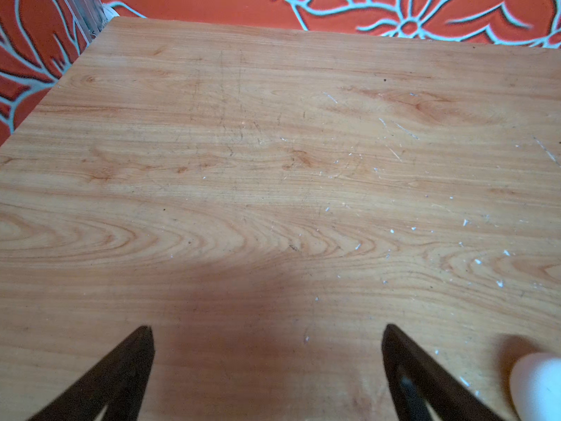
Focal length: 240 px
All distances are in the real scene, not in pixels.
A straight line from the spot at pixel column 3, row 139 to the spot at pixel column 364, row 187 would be forty-two centimetres long.
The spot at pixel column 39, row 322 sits fourteen centimetres from the camera.
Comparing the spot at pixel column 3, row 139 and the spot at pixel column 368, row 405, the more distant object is the spot at pixel column 3, row 139.
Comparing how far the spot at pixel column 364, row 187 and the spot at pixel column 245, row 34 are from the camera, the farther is the spot at pixel column 245, row 34.
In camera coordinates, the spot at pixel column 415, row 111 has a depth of twenty-eight centimetres.
